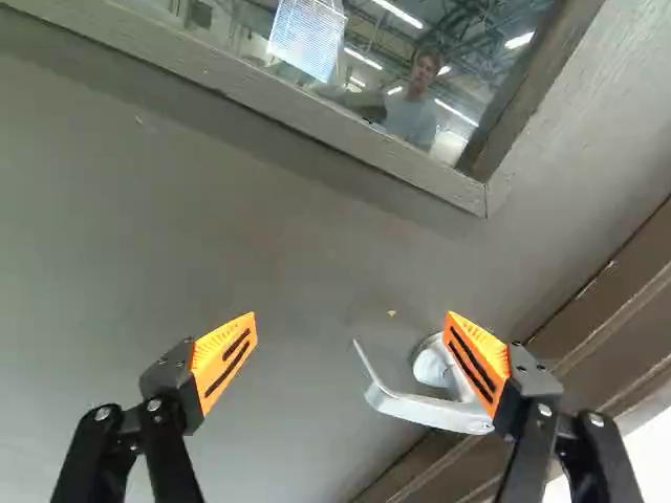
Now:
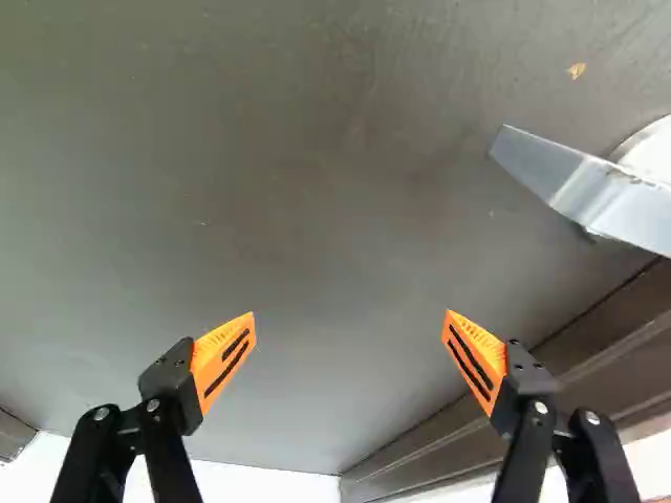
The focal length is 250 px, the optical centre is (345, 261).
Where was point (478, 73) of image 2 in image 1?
[342, 313]
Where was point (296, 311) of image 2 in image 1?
[232, 422]
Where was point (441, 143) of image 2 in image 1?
[328, 337]
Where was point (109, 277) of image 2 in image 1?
[82, 393]
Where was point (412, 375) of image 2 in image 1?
[326, 469]
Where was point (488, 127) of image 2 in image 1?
[351, 333]
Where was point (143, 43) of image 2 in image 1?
[156, 284]
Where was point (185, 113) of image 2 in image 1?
[174, 314]
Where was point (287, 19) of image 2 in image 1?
[242, 286]
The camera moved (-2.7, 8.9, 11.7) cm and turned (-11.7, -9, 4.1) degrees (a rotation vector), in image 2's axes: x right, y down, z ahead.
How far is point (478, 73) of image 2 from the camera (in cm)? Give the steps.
In image 1: (342, 313)
Lens distortion: small
Corrected for the turn = (342, 313) rotated by (11.7, 9, -4.1) degrees = (383, 260)
Disparity in y = 260 - 73 = 187 px
Pixels from centre = 260 - 261 = -1 px
Depth = (focal length * move down - pixels from centre * move ahead) / disparity = (250 * 8.9 - (-1) * 11.7) / 187 = (2225 - (-11.7)) / 187 = 2236.7 / 187 = 12.0 cm
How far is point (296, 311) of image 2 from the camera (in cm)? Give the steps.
In image 1: (232, 422)
Lens distortion: small
Corrected for the turn = (232, 422) rotated by (11.7, 9, -4.1) degrees = (293, 357)
Disparity in y = 357 - 311 = 46 px
Pixels from centre = 357 - 261 = 96 px
Depth = (focal length * move down - pixels from centre * move ahead) / disparity = (250 * 8.9 - 96 * 11.7) / 46 = (2225 - 1123.2) / 46 = 1101.8 / 46 = 24.0 cm
